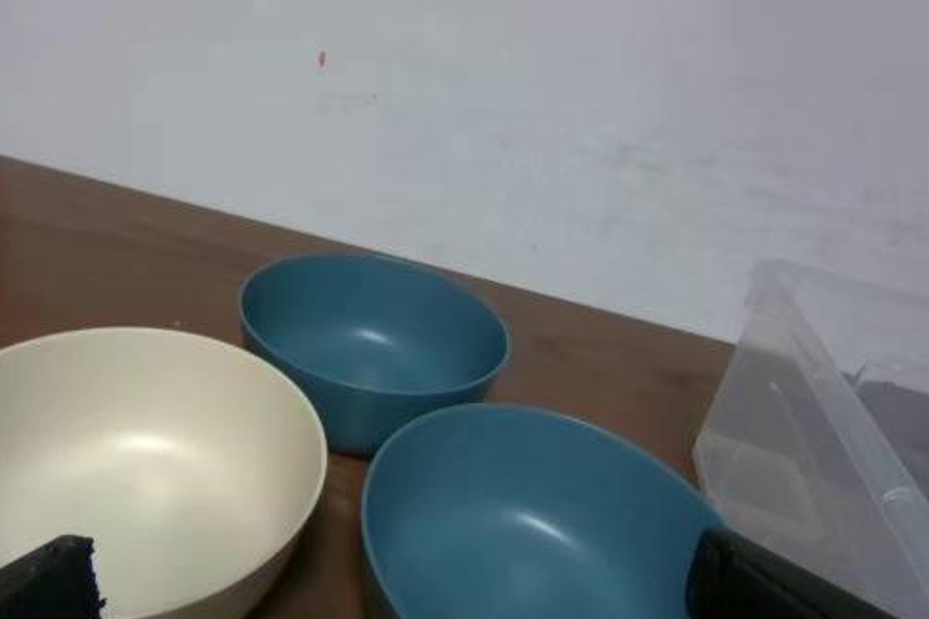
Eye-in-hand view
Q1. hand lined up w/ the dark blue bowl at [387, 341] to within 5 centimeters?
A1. nope

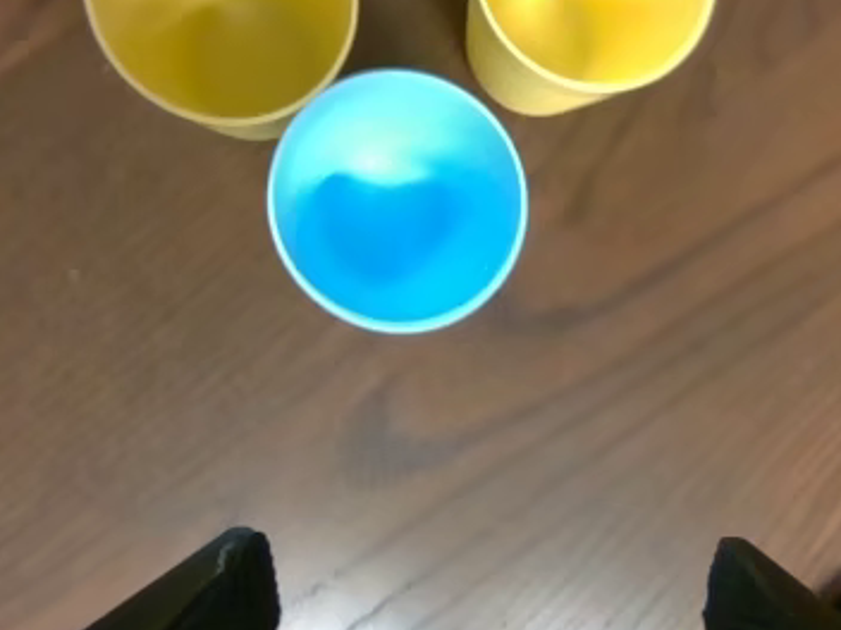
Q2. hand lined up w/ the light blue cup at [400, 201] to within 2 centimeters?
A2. nope

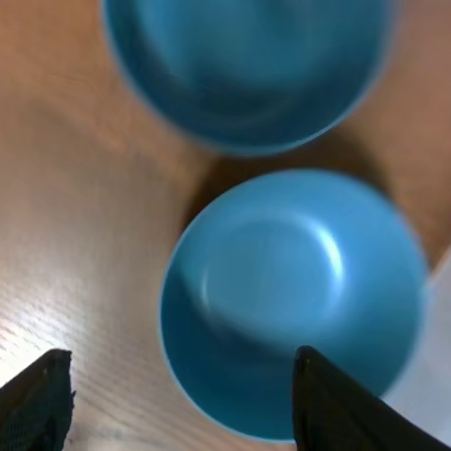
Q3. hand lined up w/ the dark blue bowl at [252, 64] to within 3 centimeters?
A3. nope

